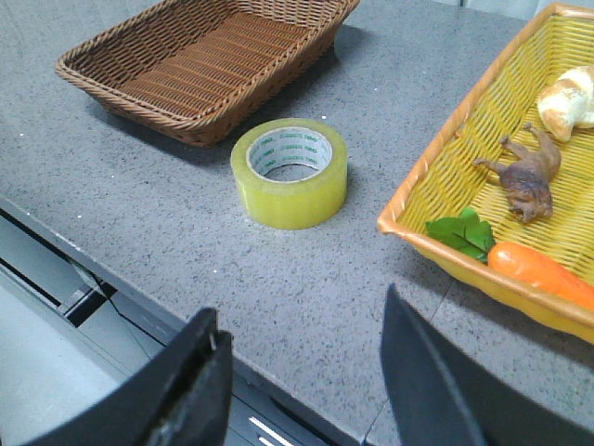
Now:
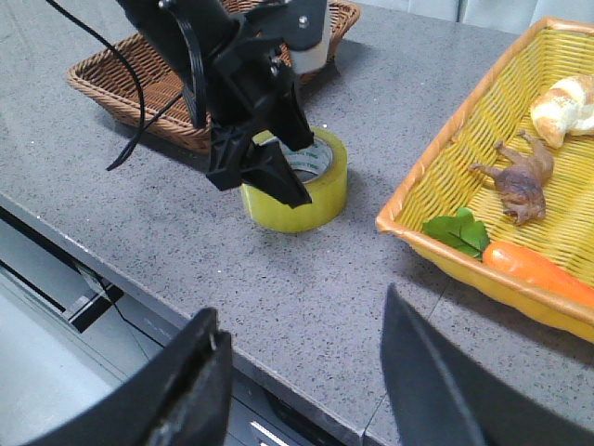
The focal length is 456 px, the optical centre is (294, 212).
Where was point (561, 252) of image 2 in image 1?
[568, 251]
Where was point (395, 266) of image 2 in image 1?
[397, 265]
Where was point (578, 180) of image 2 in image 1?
[585, 175]
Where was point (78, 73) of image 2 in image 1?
[67, 63]
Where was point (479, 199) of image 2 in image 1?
[483, 195]
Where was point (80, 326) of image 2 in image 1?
[76, 320]
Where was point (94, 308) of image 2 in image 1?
[89, 303]
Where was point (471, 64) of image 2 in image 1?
[474, 51]
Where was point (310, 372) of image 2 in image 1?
[309, 376]
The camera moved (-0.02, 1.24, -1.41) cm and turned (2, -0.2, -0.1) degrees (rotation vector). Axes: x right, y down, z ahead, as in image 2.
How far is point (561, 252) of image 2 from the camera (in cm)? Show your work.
Match in image 1: (568, 251)
Lens distortion: small
Without the rotation = (568, 251) rotated by (-2, 0.2, 0.1) degrees = (571, 268)
Disparity in y = 268 - 252 = 16 px
Pixels from centre = 268 - 212 = 56 px
Depth = (focal length * move down - pixels from centre * move ahead) / disparity = (456 * 1.24 - 56 * (-1.41)) / 16 = (565.44 - (-78.96)) / 16 = 644.4 / 16 = 40.3 cm
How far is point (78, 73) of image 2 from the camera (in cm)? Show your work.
Match in image 1: (67, 63)
Lens distortion: small
Without the rotation = (67, 63) rotated by (-2, 0.2, 0.1) degrees = (72, 80)
Disparity in y = 80 - 73 = 7 px, too small to triangulate
Depth ~ 56.6 cm
